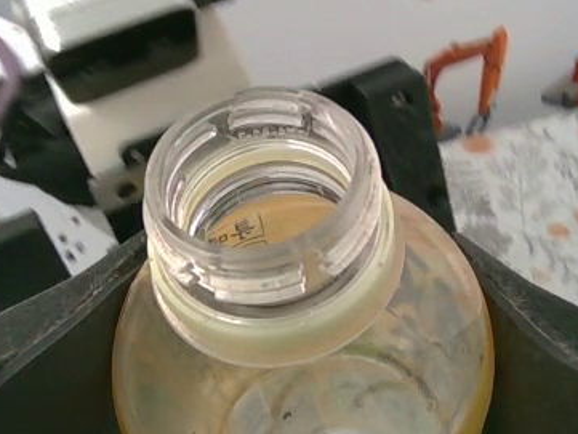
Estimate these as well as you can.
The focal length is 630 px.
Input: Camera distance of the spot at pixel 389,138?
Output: Approximately 19.2 cm.
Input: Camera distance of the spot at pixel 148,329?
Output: Approximately 10.3 cm.
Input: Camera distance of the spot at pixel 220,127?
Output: Approximately 9.3 cm.
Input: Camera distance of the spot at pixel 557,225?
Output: Approximately 65.3 cm.
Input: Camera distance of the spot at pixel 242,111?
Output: Approximately 9.3 cm.
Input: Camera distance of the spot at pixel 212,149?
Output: Approximately 9.4 cm.
